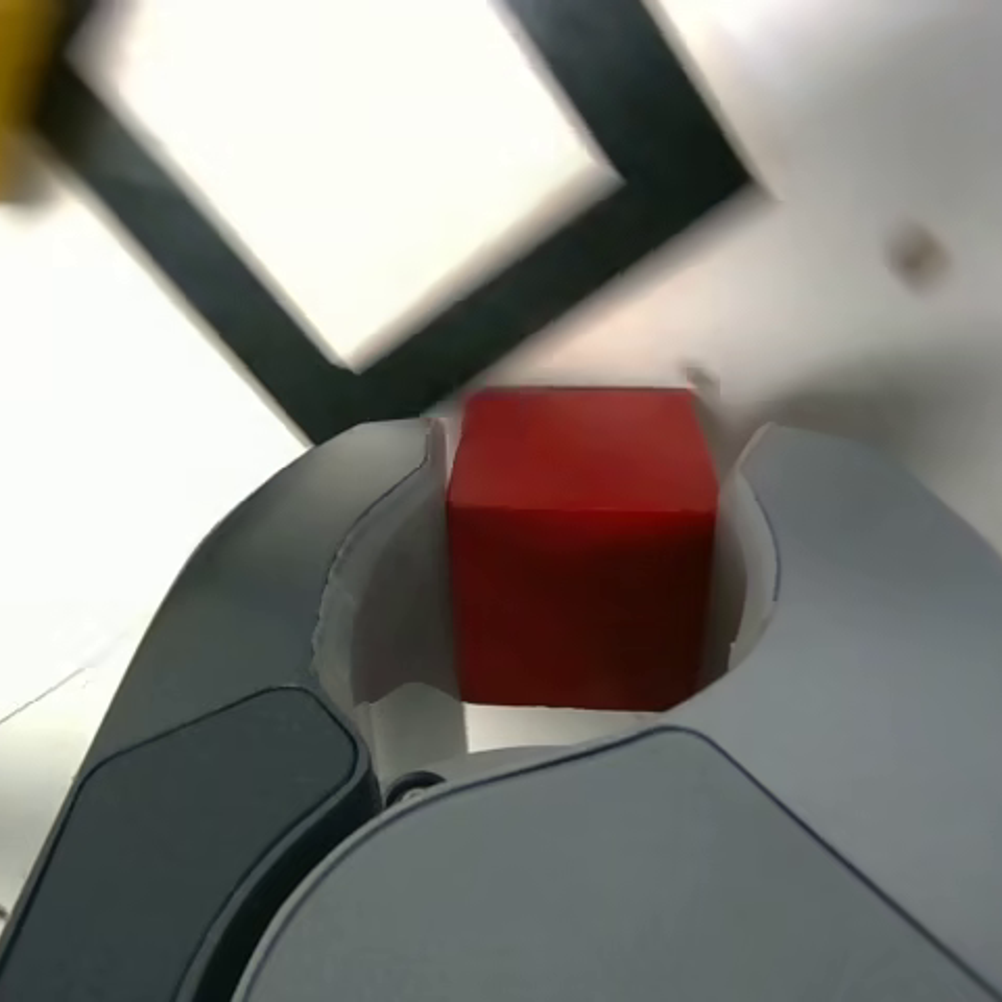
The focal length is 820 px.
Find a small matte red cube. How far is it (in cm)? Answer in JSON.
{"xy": [581, 489], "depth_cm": 11.7}
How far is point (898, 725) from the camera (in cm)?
6.1
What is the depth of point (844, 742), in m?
0.06
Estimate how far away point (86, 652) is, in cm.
21.9
